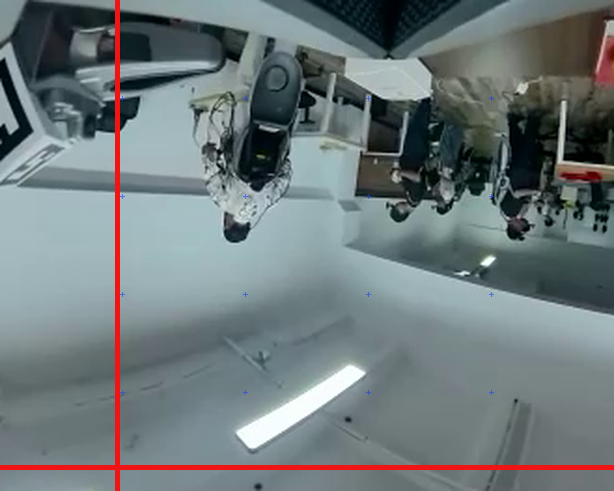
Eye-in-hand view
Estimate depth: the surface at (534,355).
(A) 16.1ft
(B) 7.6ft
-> (B) 7.6ft
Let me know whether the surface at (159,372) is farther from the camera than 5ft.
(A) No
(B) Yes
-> (B) Yes
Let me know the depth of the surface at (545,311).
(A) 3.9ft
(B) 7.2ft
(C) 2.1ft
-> (B) 7.2ft
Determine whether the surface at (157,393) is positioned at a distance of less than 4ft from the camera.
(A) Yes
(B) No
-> (B) No
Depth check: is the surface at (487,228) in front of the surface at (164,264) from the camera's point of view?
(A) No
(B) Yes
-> (A) No
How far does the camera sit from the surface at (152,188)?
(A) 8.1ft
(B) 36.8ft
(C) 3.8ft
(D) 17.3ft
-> (A) 8.1ft
